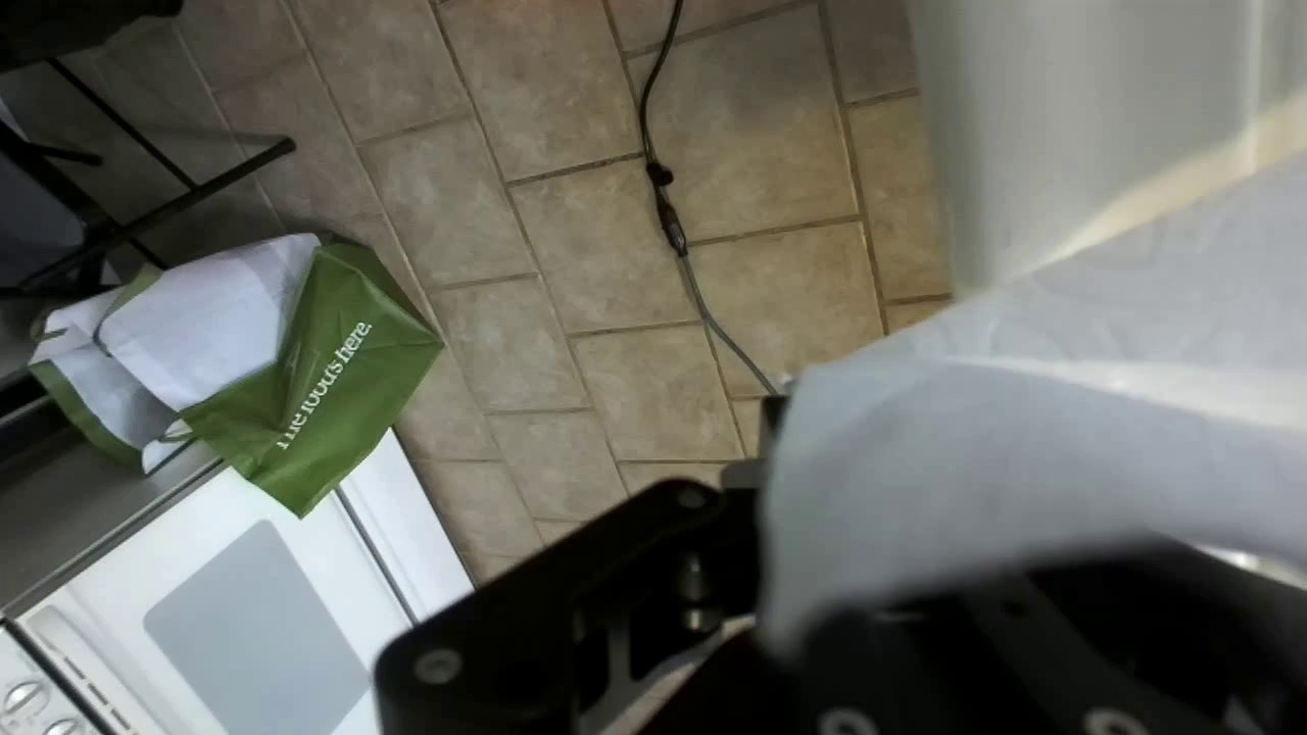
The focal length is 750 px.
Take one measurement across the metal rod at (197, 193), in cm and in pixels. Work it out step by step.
Physical size ≈ 52.9 cm
Edges: (23, 288), (294, 142)
Size in pixels = √((294 − 23)² + (288 − 142)²) = 308 px
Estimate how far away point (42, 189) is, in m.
1.242
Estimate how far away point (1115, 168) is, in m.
0.135
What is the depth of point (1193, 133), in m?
0.129
